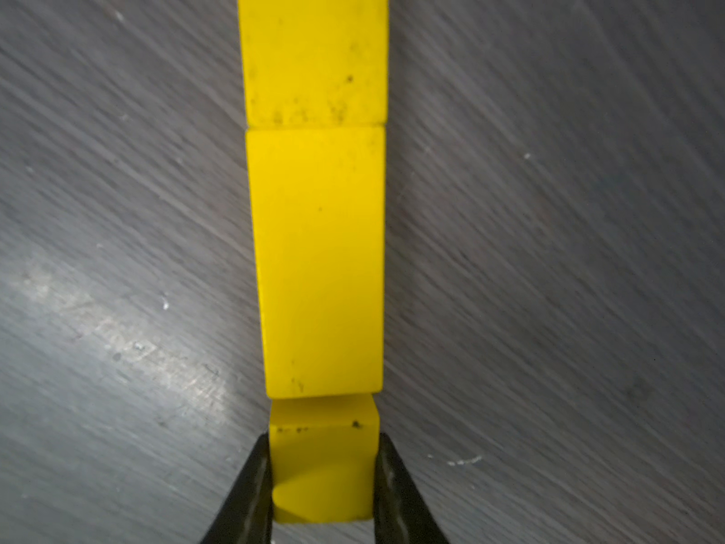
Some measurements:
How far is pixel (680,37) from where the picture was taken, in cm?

8.8

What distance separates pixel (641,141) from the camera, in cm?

9.2

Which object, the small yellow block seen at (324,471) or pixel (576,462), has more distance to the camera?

pixel (576,462)

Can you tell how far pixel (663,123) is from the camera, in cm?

9.2

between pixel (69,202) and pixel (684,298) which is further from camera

pixel (684,298)

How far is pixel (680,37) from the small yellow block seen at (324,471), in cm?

14.0

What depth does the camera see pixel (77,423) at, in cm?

8.2

